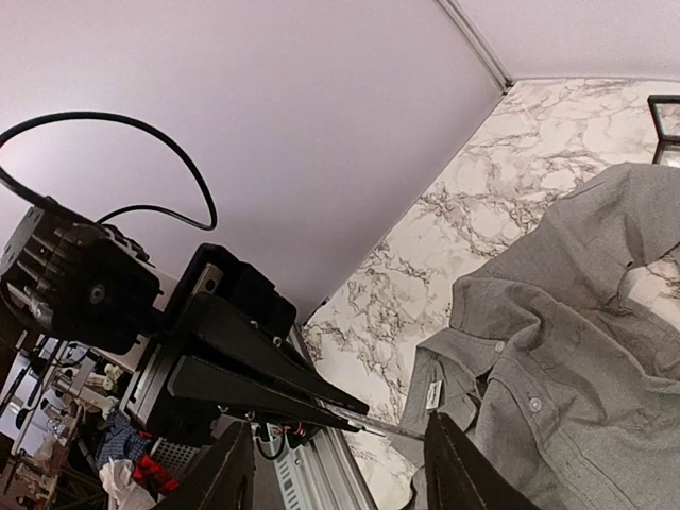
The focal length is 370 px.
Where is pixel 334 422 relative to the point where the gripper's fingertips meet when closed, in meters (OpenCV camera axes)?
(0.000, 0.013, 0.037)

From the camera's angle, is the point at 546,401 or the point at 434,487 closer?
the point at 434,487

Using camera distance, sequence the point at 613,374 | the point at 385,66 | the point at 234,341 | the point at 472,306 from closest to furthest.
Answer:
the point at 234,341
the point at 613,374
the point at 472,306
the point at 385,66

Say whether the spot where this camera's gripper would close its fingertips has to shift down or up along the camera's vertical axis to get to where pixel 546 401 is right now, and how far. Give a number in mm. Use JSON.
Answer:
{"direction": "down", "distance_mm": 68}

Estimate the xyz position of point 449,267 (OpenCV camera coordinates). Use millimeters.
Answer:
(169, 21, 508)

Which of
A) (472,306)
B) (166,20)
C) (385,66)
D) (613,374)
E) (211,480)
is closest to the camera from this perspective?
(211,480)

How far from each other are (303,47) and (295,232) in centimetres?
35.6

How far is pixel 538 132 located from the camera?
1.721 ft

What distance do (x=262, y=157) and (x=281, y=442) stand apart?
19.37 inches

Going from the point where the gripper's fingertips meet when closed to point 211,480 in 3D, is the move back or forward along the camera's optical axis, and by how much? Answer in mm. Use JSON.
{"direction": "back", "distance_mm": 30}

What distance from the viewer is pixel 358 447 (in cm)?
42.1

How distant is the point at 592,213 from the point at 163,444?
0.811 meters

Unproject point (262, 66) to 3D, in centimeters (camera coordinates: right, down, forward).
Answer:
(-12.4, -33.6, 59.7)

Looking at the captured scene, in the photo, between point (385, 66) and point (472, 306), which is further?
point (385, 66)

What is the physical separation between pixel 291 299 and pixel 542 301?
520mm

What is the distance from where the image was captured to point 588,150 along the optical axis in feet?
1.375

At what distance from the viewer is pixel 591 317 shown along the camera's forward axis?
0.975ft

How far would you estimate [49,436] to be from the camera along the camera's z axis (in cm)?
234.3

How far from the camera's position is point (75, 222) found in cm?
9.5

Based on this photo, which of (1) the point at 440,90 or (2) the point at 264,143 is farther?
(1) the point at 440,90

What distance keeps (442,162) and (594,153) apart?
37.6cm

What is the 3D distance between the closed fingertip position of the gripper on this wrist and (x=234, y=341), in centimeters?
7.0

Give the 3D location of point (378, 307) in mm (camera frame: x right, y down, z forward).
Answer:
(74, 87, 574)

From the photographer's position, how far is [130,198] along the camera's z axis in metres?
0.598

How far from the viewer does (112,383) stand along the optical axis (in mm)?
1068

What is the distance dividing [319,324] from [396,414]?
284 mm

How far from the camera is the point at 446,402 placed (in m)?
0.367
